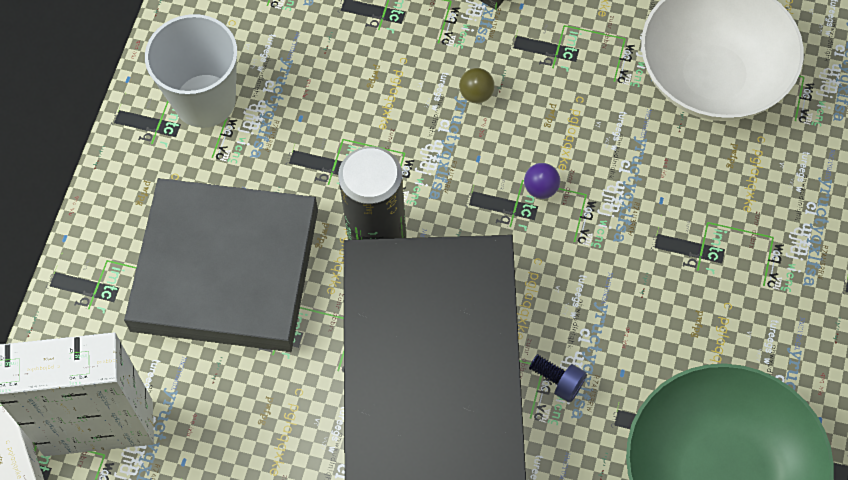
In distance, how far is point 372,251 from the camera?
1.34 m

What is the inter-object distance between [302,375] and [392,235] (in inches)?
5.72

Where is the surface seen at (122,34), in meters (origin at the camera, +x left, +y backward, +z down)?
(0.429, -2.219, -0.293)

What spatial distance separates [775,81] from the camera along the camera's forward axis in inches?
57.09

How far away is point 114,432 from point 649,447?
1.467 feet

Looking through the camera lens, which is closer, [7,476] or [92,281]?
[7,476]

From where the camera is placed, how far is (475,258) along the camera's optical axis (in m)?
1.33

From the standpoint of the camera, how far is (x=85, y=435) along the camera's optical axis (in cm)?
129.4

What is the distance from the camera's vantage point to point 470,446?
4.154 ft

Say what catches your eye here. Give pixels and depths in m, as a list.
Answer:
- ball (542, 180): 1.398 m

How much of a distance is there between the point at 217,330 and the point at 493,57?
0.38m

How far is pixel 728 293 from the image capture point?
1383 mm

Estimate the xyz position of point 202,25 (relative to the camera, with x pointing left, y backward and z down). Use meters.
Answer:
(0.202, -1.422, -0.196)

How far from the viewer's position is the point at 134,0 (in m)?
2.24

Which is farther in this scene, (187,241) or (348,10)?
(348,10)

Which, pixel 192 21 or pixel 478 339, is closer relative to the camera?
pixel 478 339

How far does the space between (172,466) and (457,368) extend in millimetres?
259

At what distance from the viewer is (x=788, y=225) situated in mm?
1410
